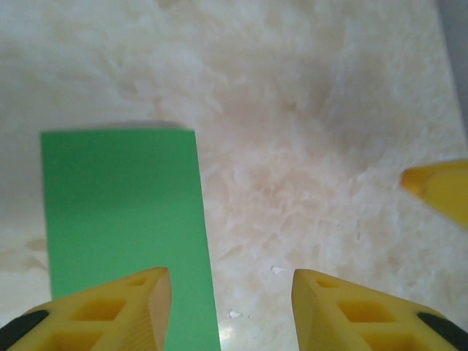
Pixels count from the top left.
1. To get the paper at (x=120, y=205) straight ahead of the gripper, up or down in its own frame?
down
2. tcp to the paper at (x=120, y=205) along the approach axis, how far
3.6 in
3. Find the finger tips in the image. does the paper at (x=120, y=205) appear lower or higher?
higher
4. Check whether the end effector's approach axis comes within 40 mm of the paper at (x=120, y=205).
no
